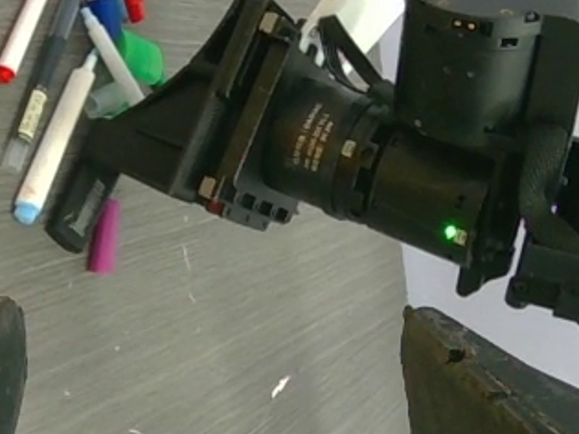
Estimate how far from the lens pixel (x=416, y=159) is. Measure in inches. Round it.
13 in
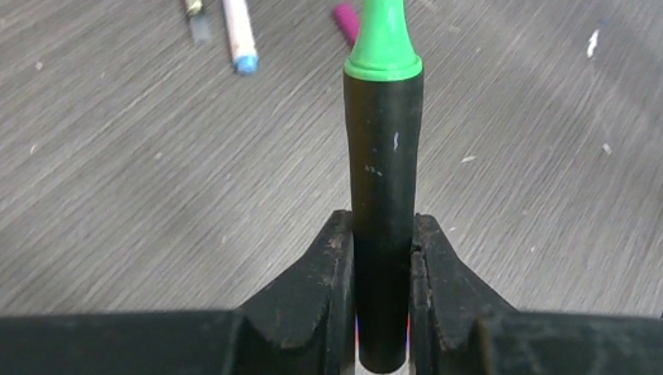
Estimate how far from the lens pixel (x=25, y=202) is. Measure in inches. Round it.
10 in
